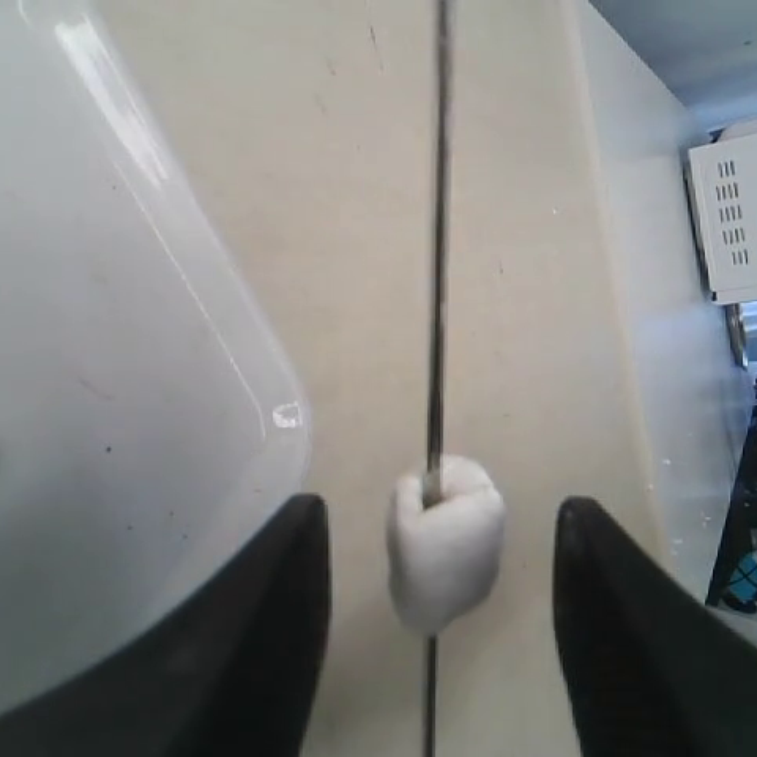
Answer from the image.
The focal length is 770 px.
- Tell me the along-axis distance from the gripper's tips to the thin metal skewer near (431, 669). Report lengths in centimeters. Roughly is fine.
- 19 cm
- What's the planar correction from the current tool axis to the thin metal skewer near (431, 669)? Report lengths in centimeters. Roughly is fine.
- 0 cm to the left and 20 cm down
